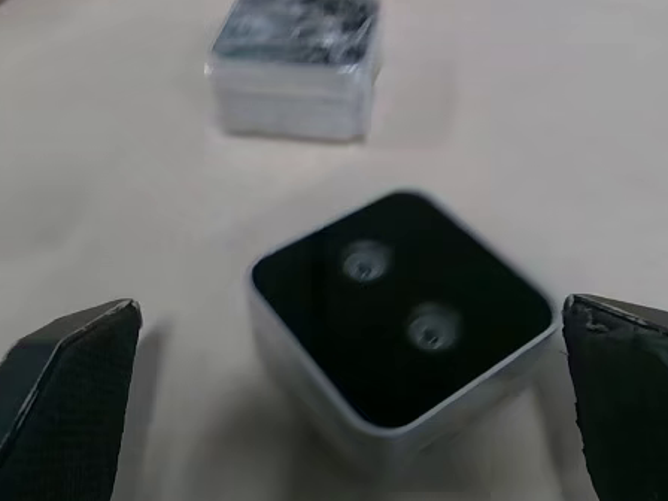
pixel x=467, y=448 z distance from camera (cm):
10.6
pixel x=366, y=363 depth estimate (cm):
9.5
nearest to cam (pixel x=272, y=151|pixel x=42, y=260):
pixel x=42, y=260
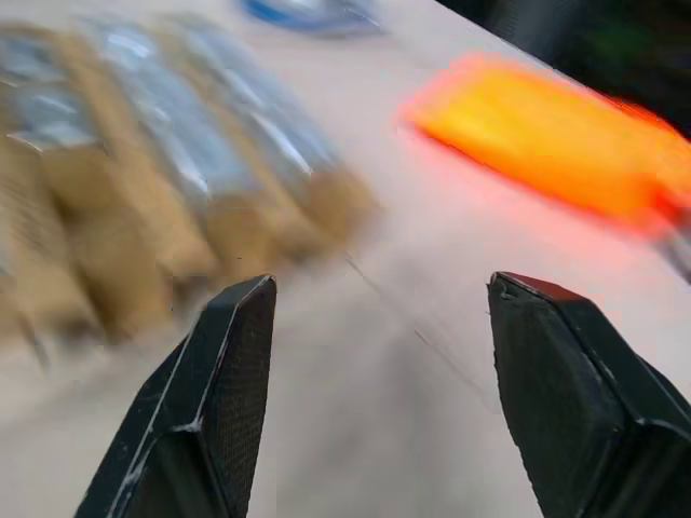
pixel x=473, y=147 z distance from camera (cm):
29.2
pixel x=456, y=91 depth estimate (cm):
31.6
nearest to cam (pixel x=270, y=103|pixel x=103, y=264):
pixel x=103, y=264
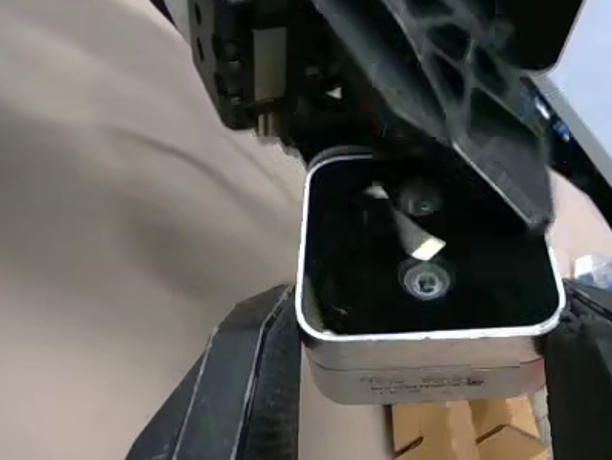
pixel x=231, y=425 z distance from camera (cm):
6.5
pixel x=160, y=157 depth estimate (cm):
28.4
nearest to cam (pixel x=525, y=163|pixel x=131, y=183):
pixel x=525, y=163
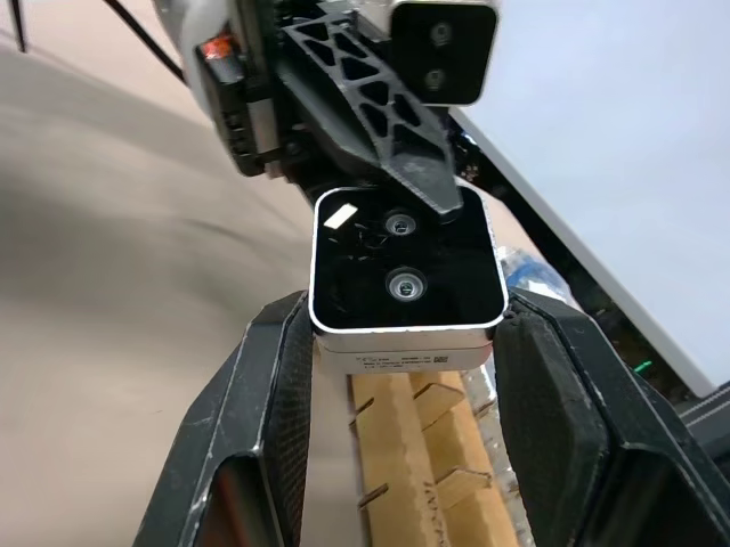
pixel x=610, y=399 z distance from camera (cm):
6.1
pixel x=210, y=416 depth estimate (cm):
6.4
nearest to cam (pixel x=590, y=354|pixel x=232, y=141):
pixel x=590, y=354
